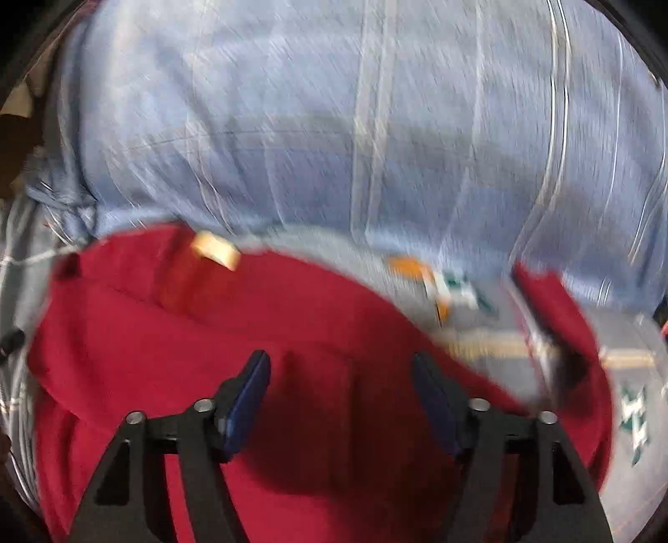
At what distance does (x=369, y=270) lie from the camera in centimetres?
17.8

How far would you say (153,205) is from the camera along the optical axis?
9.09 inches

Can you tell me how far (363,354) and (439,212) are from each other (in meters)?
0.136

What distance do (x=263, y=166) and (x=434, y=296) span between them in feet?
0.564

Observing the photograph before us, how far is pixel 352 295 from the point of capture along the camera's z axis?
0.162 metres

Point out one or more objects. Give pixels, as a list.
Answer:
- red garment [209, 334]

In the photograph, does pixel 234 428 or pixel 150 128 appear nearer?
pixel 234 428

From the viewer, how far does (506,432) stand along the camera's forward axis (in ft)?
0.196

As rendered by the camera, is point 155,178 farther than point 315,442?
Yes

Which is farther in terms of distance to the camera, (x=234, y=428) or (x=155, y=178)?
(x=155, y=178)

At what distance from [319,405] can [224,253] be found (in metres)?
0.138

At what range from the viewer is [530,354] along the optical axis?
14.0 centimetres

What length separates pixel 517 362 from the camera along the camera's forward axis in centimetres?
13.7

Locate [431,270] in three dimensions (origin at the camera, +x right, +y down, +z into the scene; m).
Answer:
(0.071, -0.011, 0.187)

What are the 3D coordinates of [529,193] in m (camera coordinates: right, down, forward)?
(0.160, -0.076, 0.161)

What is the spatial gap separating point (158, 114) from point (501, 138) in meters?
0.311

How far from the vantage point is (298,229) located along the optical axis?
214 millimetres

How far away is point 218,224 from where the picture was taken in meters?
0.239
